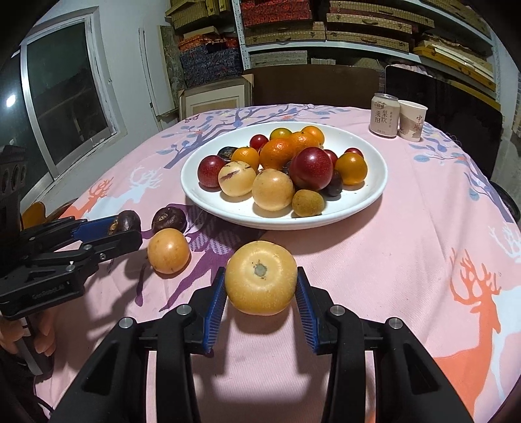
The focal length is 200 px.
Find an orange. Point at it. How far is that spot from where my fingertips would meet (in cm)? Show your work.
Where the fingertips would meet: pixel (263, 277), depth: about 12.9 cm
Orange: pixel (246, 155), depth: about 23.1 cm
Forward = object depth - fingertip depth = 23.1 - 12.9 = 10.2 cm
Right of the fingertips: about -1.9 cm
Down from the fingertips: about -11.6 cm
Straight-line distance = sqrt(forward^2 + right^2 + down^2) = sqrt(10.2^2 + (-1.9)^2 + (-11.6)^2) = 15.6 cm
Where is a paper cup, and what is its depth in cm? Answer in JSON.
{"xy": [411, 112], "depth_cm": 27.9}
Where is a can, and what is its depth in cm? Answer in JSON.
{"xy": [384, 104], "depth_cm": 29.4}
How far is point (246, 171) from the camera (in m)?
0.20
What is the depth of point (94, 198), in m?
0.30
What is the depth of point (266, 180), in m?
0.18
